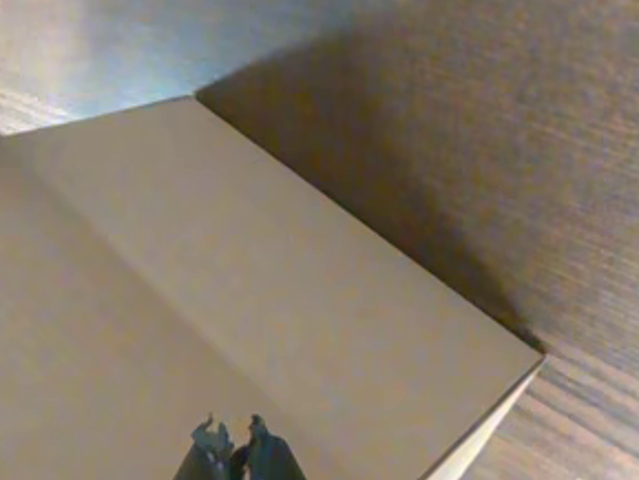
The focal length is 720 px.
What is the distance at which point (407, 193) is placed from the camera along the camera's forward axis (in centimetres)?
28.0

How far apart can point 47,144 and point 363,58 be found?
0.12 m

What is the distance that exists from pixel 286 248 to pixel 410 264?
53 millimetres

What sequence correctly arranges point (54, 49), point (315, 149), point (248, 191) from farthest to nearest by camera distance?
point (54, 49) > point (315, 149) > point (248, 191)

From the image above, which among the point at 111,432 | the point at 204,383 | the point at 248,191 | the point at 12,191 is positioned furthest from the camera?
the point at 248,191

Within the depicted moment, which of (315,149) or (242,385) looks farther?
(315,149)

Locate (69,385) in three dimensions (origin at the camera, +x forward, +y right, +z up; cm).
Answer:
(15.7, -5.6, -3.3)

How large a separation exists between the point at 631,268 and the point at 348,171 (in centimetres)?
11.0

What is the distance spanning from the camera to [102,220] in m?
0.23

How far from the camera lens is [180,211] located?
0.822 ft

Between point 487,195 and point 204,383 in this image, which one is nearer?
point 204,383

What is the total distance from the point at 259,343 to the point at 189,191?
0.08 m

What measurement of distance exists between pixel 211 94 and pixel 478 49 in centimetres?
13.5

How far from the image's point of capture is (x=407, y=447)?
201mm

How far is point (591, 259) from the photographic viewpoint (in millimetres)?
244

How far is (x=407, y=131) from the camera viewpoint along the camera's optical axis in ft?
0.89

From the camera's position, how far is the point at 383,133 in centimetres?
27.9

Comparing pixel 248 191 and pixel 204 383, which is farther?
pixel 248 191

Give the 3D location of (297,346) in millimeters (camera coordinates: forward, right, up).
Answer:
(215, -7, -31)

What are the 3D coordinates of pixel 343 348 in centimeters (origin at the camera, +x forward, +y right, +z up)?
(22.4, 0.7, -3.3)

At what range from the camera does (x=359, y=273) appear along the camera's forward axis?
264mm

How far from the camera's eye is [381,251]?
0.28 metres

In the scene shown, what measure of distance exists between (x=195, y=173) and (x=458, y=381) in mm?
123
